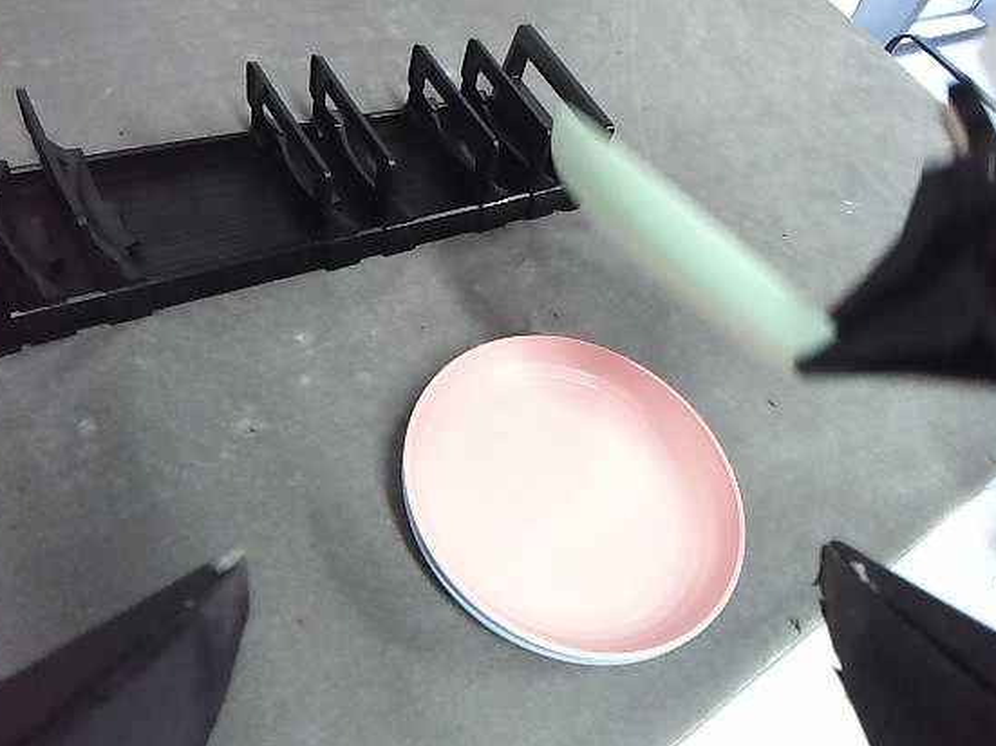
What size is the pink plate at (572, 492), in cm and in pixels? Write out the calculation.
Real span ≈ 20.5 cm
Edges: (419, 398), (725, 602)
Span in the image = √((725 - 419)² + (602 - 398)²) = 368 px
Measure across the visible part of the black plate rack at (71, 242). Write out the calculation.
Real span ≈ 13.3 cm
Edges: (247, 63), (301, 271)
Span in the image = √((301 - 247)² + (271 - 63)²) = 215 px
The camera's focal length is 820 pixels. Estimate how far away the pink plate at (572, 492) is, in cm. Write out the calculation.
Distance from the camera = focal length · real span / span in the image = 820 · 20.5 / 368 = 45.7 cm
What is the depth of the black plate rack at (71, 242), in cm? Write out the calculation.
Distance from the camera = focal length · real span / span in the image = 820 · 13.3 / 215 = 50.7 cm
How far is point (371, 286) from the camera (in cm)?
53.3
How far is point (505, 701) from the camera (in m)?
0.41
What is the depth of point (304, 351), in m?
0.49
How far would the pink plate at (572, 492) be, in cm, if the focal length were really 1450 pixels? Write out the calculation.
Distance from the camera = focal length · real span / span in the image = 1450 · 20.5 / 368 = 80.8 cm
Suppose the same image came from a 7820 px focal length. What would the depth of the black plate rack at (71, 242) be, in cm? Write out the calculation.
Distance from the camera = focal length · real span / span in the image = 7820 · 13.3 / 215 = 483.7 cm
